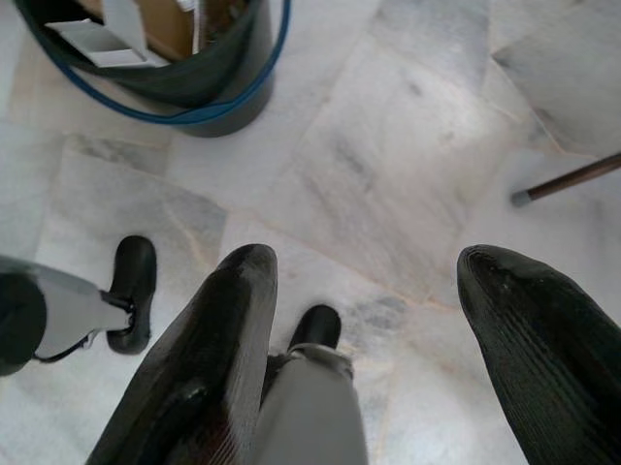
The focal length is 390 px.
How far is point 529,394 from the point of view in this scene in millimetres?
71

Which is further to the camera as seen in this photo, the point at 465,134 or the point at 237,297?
the point at 465,134

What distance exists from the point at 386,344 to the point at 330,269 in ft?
0.503

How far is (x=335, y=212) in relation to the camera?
2.210ft

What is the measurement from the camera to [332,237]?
26.41 inches

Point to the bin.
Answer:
(156, 73)

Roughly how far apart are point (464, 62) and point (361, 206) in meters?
0.306

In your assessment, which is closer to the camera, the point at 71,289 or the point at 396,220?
the point at 71,289

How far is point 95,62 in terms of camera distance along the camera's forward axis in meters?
0.429

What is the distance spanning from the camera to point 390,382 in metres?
0.648

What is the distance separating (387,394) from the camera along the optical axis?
0.647 meters

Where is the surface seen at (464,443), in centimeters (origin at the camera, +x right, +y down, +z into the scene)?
(25.3, 35.2, 64.1)

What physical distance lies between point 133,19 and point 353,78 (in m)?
0.391

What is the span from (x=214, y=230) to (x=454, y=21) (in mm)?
548

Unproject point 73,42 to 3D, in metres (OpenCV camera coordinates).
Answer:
(-0.243, -0.192, 0.410)

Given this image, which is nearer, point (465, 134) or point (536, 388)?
point (536, 388)

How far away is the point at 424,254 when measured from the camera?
66.0 centimetres

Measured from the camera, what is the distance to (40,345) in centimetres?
37.1
